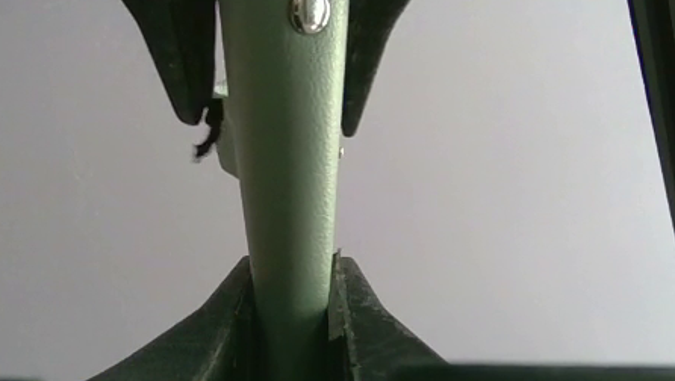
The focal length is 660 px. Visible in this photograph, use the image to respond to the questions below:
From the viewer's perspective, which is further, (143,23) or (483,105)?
(483,105)

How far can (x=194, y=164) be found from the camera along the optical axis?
66.5 centimetres

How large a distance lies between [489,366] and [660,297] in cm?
84.7

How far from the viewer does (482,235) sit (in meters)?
0.712

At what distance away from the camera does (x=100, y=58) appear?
0.629m

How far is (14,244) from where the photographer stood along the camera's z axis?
0.617 m

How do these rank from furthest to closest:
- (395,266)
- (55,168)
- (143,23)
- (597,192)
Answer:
(597,192) → (395,266) → (55,168) → (143,23)

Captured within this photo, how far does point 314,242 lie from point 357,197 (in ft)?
1.844

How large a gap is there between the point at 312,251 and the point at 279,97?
0.089 feet

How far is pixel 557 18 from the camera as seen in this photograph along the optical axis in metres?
0.707

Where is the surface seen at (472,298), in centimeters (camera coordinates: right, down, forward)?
(14.8, 11.8, 71.8)

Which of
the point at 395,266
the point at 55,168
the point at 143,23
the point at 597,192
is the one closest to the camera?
the point at 143,23

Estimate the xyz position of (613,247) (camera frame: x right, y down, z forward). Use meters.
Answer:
(0.318, 0.065, 0.757)

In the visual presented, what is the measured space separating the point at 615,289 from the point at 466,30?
34.9 cm

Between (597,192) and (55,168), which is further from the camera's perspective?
(597,192)

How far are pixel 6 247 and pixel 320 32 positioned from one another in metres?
0.610

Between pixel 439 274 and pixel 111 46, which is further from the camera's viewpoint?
pixel 439 274

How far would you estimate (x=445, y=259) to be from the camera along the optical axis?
704mm

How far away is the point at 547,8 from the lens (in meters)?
0.703

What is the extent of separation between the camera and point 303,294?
112 mm

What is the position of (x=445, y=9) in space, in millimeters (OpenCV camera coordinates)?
(111, -185, 672)

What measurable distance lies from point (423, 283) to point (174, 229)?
0.265m

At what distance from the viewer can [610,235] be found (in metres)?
0.754
